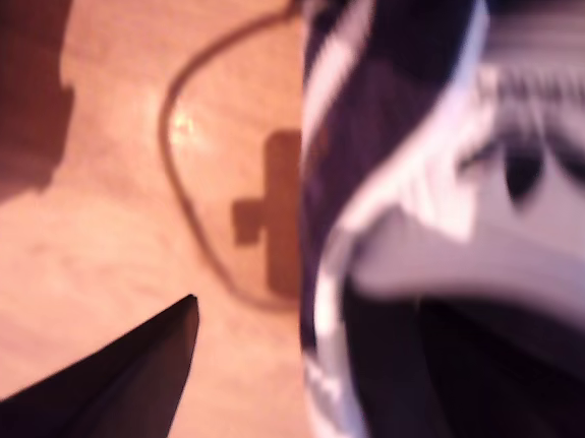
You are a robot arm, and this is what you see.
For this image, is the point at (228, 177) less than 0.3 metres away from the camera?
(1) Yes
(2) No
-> 1
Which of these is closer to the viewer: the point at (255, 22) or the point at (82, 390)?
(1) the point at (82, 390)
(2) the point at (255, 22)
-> 1
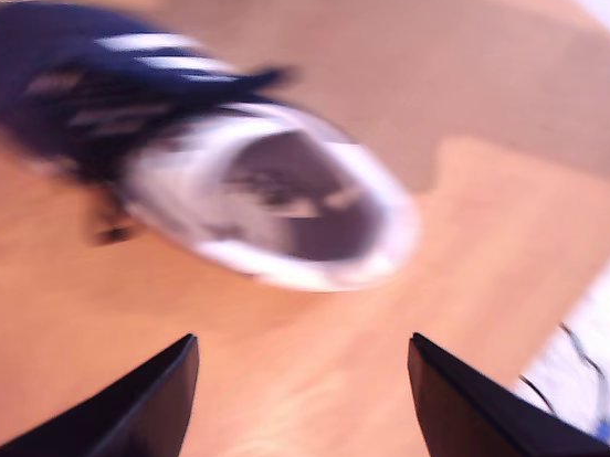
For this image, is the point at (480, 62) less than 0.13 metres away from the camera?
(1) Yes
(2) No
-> 2
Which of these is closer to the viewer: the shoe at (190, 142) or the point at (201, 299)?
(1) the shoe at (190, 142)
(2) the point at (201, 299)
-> 1
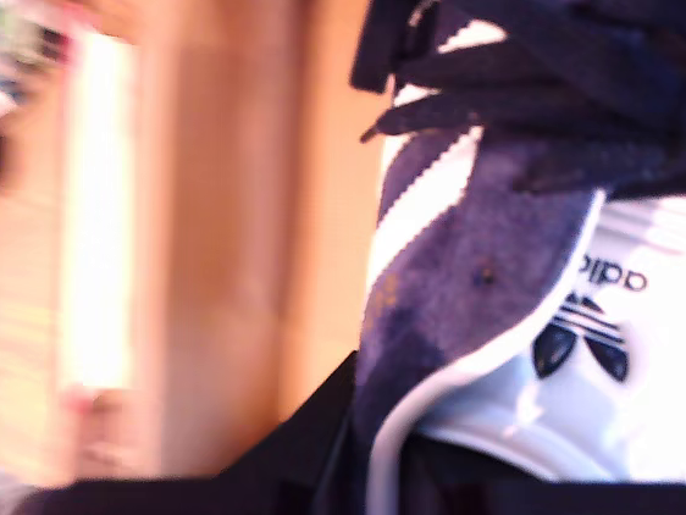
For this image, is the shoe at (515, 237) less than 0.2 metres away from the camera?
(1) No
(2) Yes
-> 2
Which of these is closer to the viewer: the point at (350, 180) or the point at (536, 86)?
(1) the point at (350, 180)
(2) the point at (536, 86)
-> 2
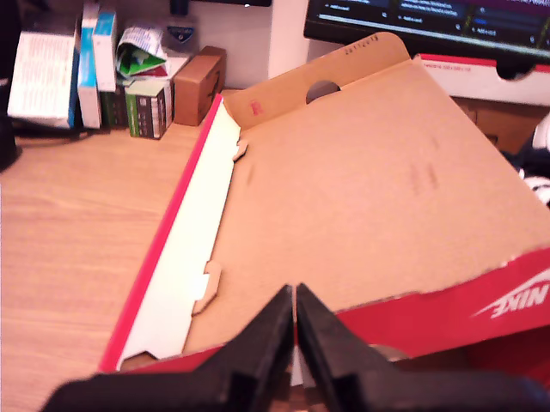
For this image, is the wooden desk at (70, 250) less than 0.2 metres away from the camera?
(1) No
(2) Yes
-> 1
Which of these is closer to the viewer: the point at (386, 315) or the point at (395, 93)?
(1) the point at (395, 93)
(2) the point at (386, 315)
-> 2
